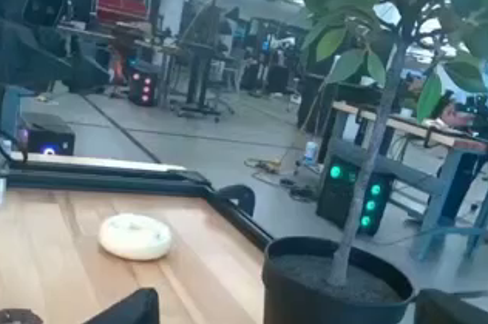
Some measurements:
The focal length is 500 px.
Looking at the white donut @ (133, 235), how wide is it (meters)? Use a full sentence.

The estimated width of the white donut @ (133, 235) is 0.083 meters.

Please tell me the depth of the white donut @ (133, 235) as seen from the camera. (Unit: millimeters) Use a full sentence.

The white donut @ (133, 235) has a depth from the camera of 571 millimeters.

